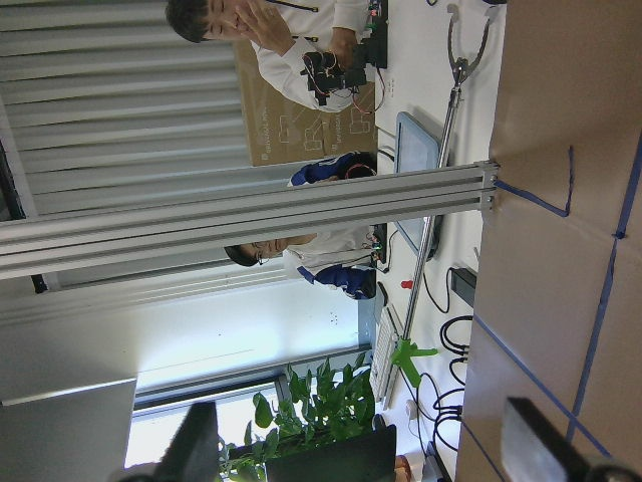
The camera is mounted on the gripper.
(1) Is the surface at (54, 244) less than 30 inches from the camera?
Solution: Yes.
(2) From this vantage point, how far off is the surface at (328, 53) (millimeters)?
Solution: Roughly 1213 millimeters from the viewpoint.
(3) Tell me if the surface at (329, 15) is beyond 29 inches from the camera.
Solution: Yes.
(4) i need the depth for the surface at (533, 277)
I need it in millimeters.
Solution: Maybe 618 millimeters.
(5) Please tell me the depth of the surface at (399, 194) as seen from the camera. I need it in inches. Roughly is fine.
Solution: Depth: 25 inches.
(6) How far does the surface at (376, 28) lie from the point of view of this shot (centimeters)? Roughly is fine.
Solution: Approximately 116 centimeters.
